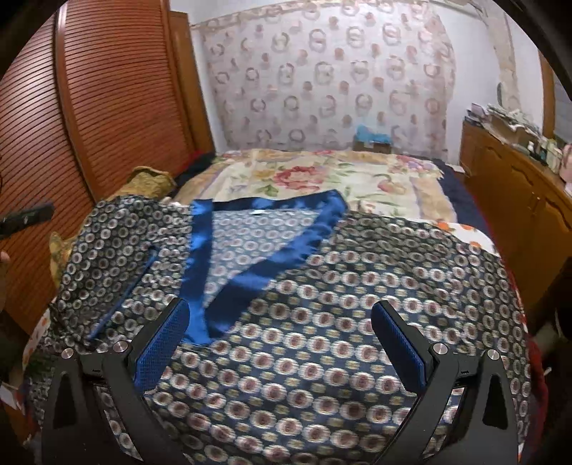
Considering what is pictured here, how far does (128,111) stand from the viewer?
0.700 meters

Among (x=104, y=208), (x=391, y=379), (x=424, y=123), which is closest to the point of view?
(x=391, y=379)

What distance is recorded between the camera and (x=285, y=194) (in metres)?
0.924

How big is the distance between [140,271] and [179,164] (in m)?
1.058

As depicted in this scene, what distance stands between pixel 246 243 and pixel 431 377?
0.769ft

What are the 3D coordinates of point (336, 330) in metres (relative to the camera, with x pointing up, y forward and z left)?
(-0.076, 0.162, -0.045)

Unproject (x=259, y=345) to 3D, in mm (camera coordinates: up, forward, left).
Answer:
(-89, 164, 18)

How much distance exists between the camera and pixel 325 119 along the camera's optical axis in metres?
1.707

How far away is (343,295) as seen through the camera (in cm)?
18.4

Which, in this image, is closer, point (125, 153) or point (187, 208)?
point (187, 208)

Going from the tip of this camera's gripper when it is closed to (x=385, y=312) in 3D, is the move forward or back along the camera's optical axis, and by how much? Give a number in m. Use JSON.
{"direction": "back", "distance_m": 0.038}

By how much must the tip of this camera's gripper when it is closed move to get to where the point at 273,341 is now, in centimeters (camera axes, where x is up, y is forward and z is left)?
(-4.9, 3.7, 0.7)

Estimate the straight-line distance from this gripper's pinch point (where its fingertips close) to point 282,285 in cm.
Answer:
6.6

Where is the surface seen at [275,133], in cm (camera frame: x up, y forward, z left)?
(97.2, 192.0, 5.2)

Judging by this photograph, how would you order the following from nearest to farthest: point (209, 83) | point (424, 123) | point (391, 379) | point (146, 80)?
1. point (391, 379)
2. point (146, 80)
3. point (424, 123)
4. point (209, 83)

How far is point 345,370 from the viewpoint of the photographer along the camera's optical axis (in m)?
0.135

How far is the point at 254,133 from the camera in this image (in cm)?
197.4

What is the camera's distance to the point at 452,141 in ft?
4.516

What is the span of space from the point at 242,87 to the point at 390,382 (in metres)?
2.205

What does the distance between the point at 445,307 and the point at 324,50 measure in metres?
1.986

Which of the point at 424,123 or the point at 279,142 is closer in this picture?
the point at 424,123

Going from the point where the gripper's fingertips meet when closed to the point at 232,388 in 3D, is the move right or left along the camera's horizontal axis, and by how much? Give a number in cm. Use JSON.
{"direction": "left", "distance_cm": 3.7}

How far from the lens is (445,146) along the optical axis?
1.426 m

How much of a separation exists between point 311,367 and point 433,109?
2.053m

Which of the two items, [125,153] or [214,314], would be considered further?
[125,153]

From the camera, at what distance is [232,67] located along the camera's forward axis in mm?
1559

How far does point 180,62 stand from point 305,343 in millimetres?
1464
